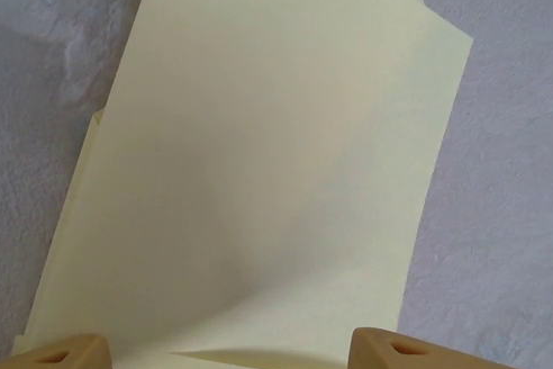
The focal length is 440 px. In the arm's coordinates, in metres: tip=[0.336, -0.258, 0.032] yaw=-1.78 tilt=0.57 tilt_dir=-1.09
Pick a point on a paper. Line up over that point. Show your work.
Paper: pixel (261, 181)
Where the gripper would land: (200, 324)
Error right in the picture ≈ 0.015 m
Error up in the picture ≈ 0.034 m
Picture right, in the arm's axes = (cos(yaw), sin(yaw)) = (cos(-1.78), sin(-1.78)) = (-0.208, -0.978)
Picture up, in the arm's axes = (-sin(yaw), cos(yaw)) = (0.978, -0.208)
Move = error right × picture right + error up × picture up = 0.015 × (-0.208, -0.978) + 0.034 × (0.978, -0.208) = (0.030, -0.022) m
Target = tip + move = (0.336, -0.258) + (0.030, -0.022) = (0.366, -0.280) m
Distance to move = √(0.030² + (-0.022)²) = 0.037 m
Lined up before moving (within 0.02 m)? 0.037 ≥ 0.02, so no
